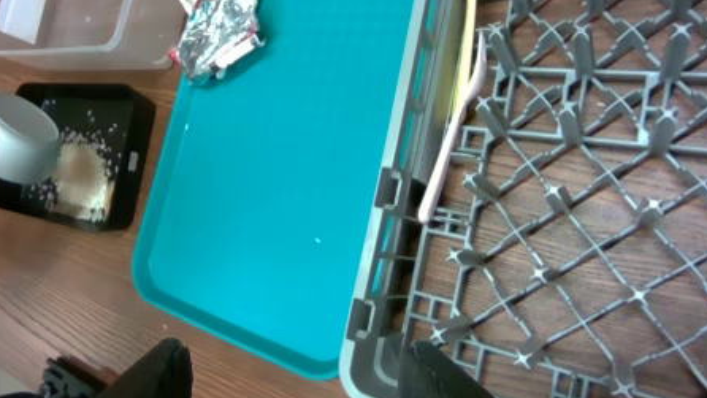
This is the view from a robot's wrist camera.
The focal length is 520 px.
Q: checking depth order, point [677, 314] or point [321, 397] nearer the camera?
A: Point [677, 314].
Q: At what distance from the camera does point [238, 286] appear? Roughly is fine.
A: 531 millimetres.
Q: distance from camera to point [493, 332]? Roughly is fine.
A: 416 millimetres.
